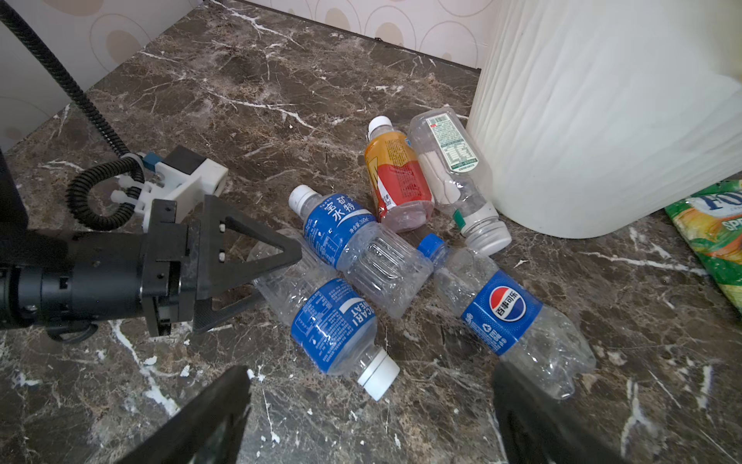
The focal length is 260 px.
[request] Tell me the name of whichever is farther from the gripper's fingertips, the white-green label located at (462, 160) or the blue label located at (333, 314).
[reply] white-green label
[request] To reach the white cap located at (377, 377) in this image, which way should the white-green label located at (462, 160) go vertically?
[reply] down
